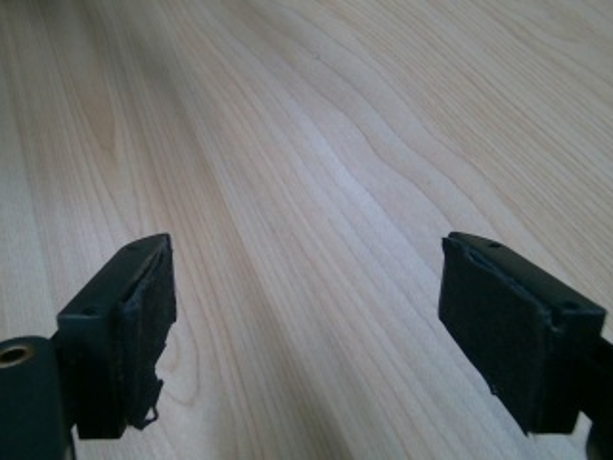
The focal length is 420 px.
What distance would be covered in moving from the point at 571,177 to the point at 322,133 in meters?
0.106

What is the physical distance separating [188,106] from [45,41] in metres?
0.104

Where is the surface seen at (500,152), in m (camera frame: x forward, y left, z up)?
(0.187, -0.084, 0.034)

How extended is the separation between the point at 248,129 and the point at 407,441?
5.52 inches

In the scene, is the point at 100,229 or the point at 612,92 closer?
the point at 100,229

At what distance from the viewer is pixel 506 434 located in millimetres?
135

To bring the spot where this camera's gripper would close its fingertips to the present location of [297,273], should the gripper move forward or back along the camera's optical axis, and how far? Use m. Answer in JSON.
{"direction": "forward", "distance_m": 0.045}

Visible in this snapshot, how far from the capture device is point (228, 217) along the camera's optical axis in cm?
16.9

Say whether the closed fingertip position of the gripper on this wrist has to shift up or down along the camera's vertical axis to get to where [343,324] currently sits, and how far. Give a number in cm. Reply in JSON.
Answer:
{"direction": "down", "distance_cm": 2.7}

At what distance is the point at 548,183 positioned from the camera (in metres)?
0.180

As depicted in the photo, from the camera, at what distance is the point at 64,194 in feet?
0.567

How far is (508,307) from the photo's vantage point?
7.8 cm

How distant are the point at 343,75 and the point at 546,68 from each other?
99 mm

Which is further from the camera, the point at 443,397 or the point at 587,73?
the point at 587,73

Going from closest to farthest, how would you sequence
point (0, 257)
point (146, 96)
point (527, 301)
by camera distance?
point (527, 301)
point (0, 257)
point (146, 96)

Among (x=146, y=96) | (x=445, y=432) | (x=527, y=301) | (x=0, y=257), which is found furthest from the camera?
(x=146, y=96)

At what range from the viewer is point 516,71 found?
8.33 inches

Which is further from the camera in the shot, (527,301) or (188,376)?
(188,376)

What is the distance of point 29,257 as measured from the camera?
0.519 ft

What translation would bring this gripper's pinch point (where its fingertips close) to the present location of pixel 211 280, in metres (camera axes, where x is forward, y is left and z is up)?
(0.043, 0.036, -0.013)

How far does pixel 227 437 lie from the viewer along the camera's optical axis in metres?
0.130

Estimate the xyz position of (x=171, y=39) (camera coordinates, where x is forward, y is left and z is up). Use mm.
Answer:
(223, 74, 105)

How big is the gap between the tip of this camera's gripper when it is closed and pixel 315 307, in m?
0.045

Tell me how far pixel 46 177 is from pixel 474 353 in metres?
0.182

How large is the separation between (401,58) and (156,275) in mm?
183

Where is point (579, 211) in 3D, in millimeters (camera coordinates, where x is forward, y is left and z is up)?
(174, -108, 7)

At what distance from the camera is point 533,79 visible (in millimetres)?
209
